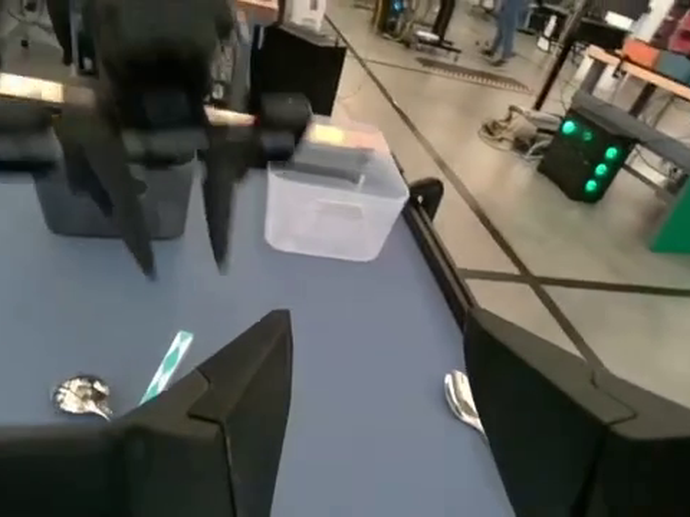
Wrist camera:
which is deeper the surface at (429, 111) or the surface at (676, 178)
Tell me briefly. The surface at (429, 111).
Who's farther from the camera here, the surface at (654, 108) or the surface at (503, 443)? Tell me briefly. It's the surface at (654, 108).
Going by depth from the camera, is the surface at (511, 244) the nearer one relative to the surface at (513, 389)? Yes or no? no
The surface at (511, 244) to the surface at (654, 108), how far? Tell me briefly. About 1.9 metres apart.
What's the range from the camera to the surface at (679, 302)? Tell me briefly. Somewhere near 2.4 metres.
For the log: distance between the surface at (676, 178) and the surface at (679, 302)? Tell me briefly. Roughly 1.2 metres.
Compute the norm of the vector from the surface at (503, 443) to the surface at (429, 111). Tell me briefly. That's roughly 4.3 metres.
